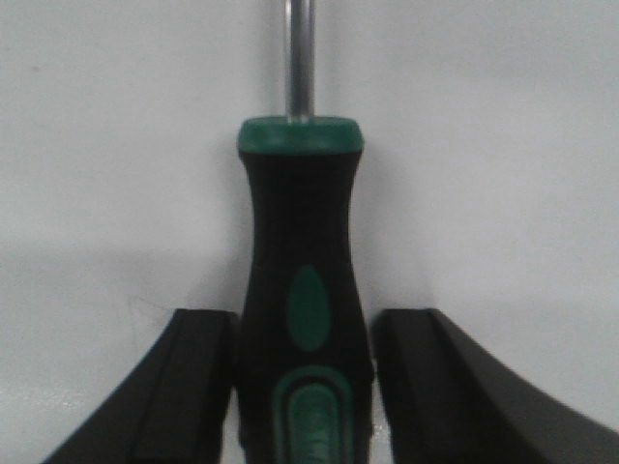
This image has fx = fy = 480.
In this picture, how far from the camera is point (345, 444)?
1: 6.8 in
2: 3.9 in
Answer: 2
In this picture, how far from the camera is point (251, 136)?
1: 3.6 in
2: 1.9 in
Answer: 1
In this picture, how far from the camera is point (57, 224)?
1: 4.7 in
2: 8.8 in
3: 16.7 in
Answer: 1
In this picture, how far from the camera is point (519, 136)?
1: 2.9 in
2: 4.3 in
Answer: 2
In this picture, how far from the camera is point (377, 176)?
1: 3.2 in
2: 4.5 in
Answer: 2
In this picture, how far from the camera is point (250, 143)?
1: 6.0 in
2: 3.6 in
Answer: 2
